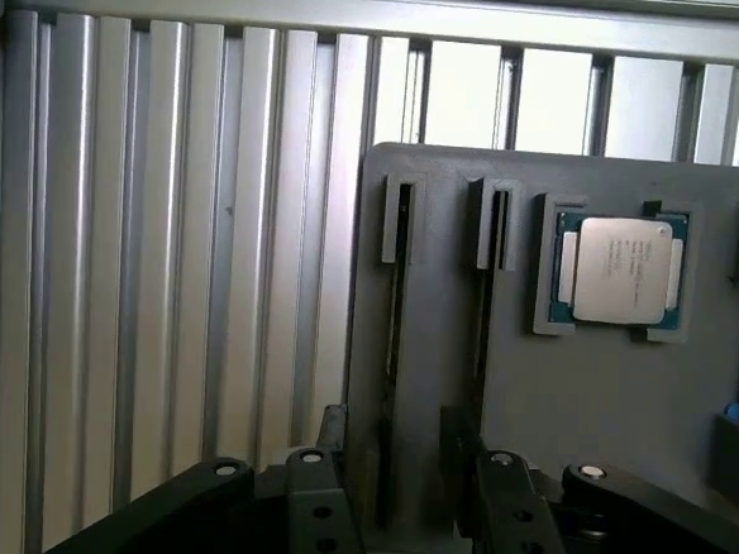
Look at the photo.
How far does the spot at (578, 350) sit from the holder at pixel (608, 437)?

Approximately 4.1 cm.

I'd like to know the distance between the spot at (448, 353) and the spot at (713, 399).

Approximately 11.8 cm.

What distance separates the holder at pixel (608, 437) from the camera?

Approximately 21.9 cm.

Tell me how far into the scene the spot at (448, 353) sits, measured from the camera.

Approximately 21.4 cm.

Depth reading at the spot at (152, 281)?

Approximately 21.5 cm.

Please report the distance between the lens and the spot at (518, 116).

Approximately 21.5 cm.

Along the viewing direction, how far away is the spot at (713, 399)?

Approximately 21.9 cm.

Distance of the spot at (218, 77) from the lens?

Approximately 21.1 cm.

